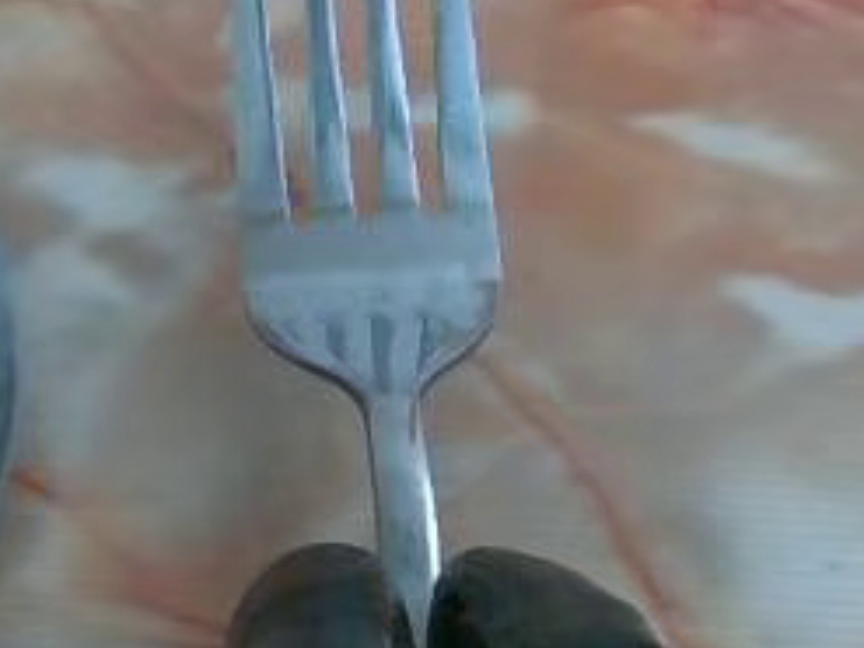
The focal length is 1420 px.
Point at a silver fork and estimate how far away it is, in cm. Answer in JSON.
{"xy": [376, 295], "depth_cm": 14.1}
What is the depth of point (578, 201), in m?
0.165
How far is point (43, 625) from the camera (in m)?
0.131
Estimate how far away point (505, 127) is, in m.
0.174
